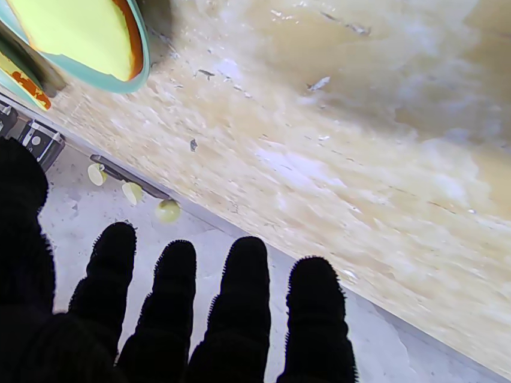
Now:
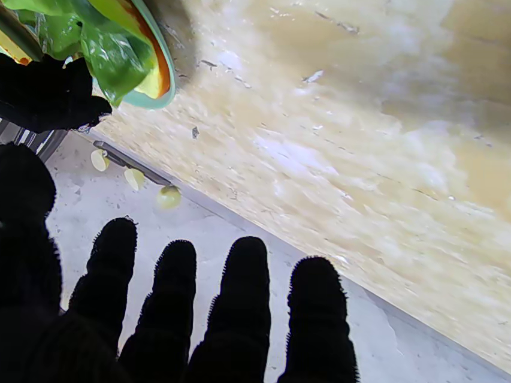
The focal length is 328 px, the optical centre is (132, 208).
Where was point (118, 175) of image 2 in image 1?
[115, 189]
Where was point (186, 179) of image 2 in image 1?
[185, 192]
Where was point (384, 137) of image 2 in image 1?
[397, 147]
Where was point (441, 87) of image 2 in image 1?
[463, 91]
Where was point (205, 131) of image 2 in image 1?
[204, 143]
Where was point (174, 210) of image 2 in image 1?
[174, 224]
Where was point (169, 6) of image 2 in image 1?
[162, 12]
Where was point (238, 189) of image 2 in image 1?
[239, 203]
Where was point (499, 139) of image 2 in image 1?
out of view
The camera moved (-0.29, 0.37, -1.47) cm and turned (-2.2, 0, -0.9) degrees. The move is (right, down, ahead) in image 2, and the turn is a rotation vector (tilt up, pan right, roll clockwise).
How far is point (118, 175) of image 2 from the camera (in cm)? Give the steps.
Match in image 1: (115, 189)
Lens distortion: small
Without the rotation = (115, 189) rotated by (2.2, 0, 0.9) degrees = (115, 176)
Parallax in x = 115 - 118 = -3 px, too small to triangulate
Depth by eye ≈ 65.2 cm
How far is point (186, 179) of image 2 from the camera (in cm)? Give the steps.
Match in image 1: (185, 192)
Lens distortion: small
Without the rotation = (185, 192) rotated by (2.2, 0, 0.9) degrees = (185, 180)
Parallax in x = 185 - 186 = -1 px, too small to triangulate
Depth by eye ≈ 53.5 cm
